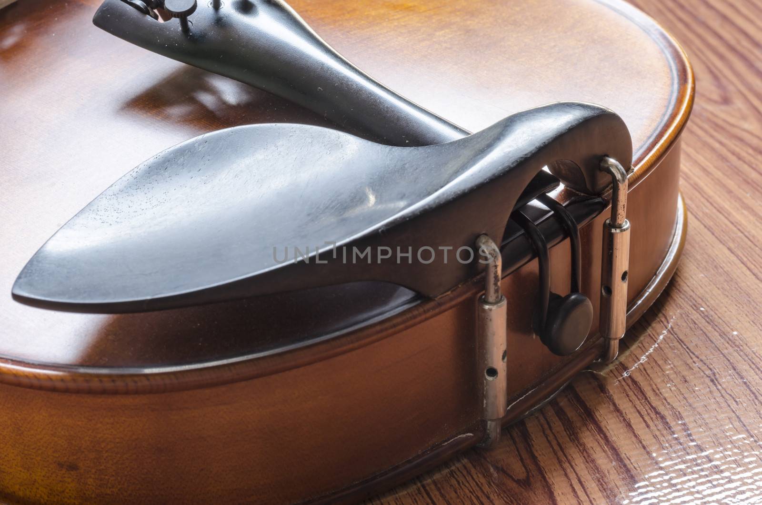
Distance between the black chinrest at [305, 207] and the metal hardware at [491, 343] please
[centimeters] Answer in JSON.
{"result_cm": 4.7}
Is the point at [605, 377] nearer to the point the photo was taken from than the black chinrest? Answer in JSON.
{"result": false}
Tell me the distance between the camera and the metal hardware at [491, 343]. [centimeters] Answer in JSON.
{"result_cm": 27.2}
